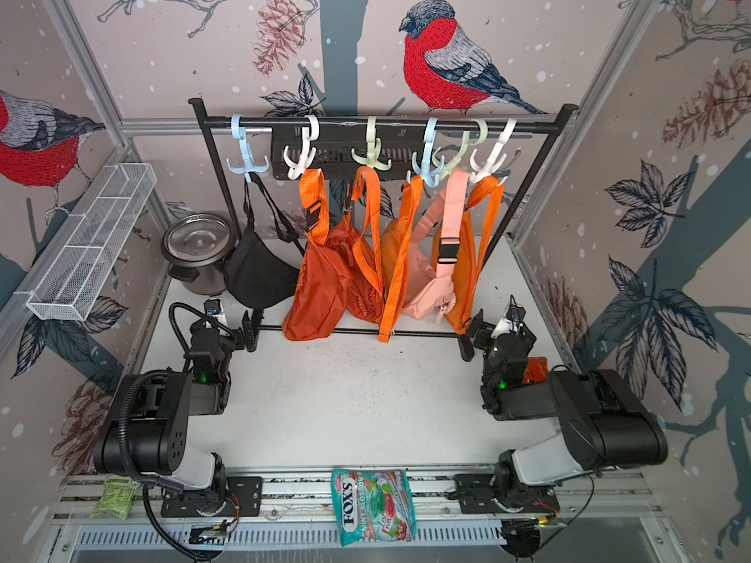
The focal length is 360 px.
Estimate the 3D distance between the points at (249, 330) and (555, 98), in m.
0.961
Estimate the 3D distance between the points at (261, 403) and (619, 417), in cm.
69.7
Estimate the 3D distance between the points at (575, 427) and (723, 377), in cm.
34.7
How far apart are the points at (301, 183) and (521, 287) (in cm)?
79.5
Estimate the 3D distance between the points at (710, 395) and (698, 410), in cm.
5.1
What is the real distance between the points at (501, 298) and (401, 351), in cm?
36.7
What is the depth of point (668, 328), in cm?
68.5
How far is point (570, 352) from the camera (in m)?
1.007
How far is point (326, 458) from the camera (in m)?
0.799
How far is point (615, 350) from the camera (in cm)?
82.8
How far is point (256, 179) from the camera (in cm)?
72.6
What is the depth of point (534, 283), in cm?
116.8
